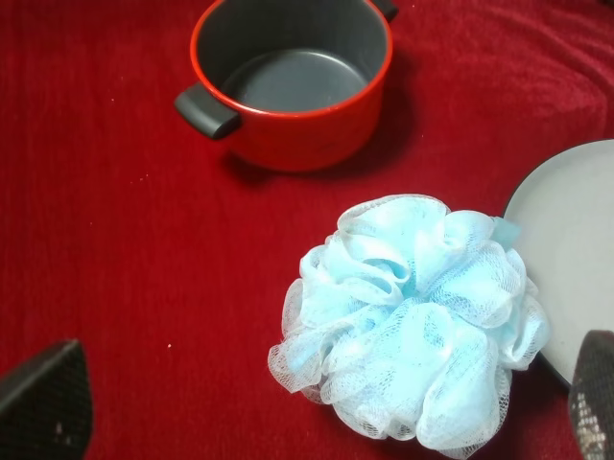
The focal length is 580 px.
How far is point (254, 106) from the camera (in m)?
0.484
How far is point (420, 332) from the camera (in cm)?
28.6
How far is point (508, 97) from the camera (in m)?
0.490
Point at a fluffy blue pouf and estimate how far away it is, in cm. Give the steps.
Position in the image: (413, 322)
Opposite edges: (293, 284), (533, 358)
Apparent size = sqrt((533 - 293)^2 + (358 - 284)^2) = 251 px
Physical size: about 13.2 cm
Depth = focal length * physical size / apparent size = 580 * 13.2 / 251 = 30.5 cm
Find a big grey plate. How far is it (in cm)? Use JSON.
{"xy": [576, 240], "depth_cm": 41.0}
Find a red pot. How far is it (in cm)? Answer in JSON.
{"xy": [293, 82], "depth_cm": 49.8}
